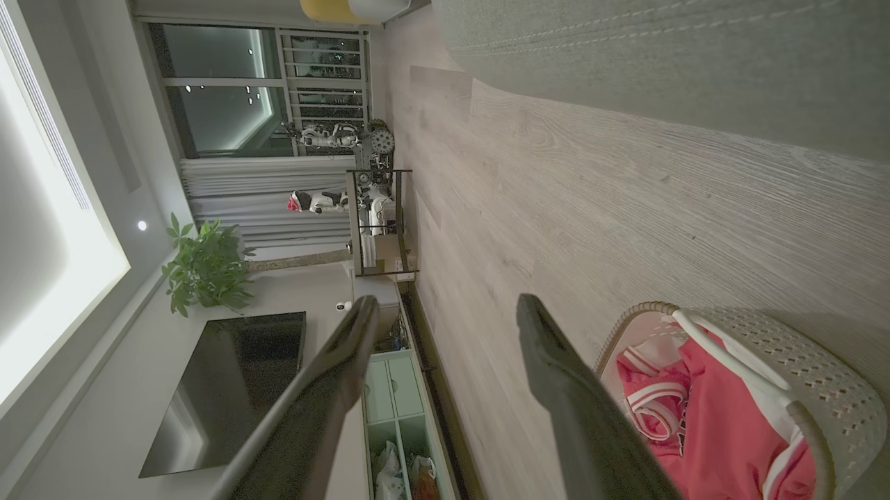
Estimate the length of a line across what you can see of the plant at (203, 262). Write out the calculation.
True span ≈ 79.2 cm
Opposite edges: (163, 265), (244, 260)
Span in pixels = √((244 − 163)² + (265 − 260)²) = 81 px
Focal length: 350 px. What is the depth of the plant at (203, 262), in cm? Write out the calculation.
Depth = focal length × true span / span in pixels = 350 × 79.2 / 81 = 342.2 cm
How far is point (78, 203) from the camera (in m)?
2.827
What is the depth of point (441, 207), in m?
1.823
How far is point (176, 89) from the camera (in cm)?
346.3
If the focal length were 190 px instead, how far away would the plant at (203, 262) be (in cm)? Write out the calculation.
Depth = focal length × true span / span in pixels = 190 × 79.2 / 81 = 185.8 cm
